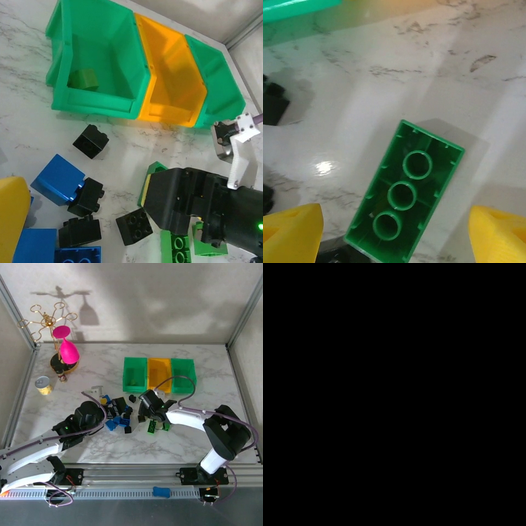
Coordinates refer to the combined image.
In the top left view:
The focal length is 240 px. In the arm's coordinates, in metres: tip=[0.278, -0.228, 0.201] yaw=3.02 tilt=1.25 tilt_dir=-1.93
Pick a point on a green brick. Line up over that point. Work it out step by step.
Green brick: at (83, 80)
Going straight down, the gripper lands at: (37, 244)
Error right in the picture ≈ 0.004 m
Error up in the picture ≈ 0.204 m
Picture right, in the arm's axes = (cos(yaw), sin(yaw)) = (cos(3.02), sin(3.02)) = (-0.993, 0.121)
Picture up, in the arm's axes = (-sin(yaw), cos(yaw)) = (-0.121, -0.993)
Move = error right · picture right + error up · picture up = 0.004 · (-0.993, 0.121) + 0.204 · (-0.121, -0.993) = (-0.029, -0.202) m
Target = tip + move = (0.278, -0.228) + (-0.029, -0.202) = (0.249, -0.430) m
Length of the move = √((-0.029)² + (-0.202)²) = 0.204 m
Lined up before the move (within 0.02 m)? 0.204 ≥ 0.02, so no
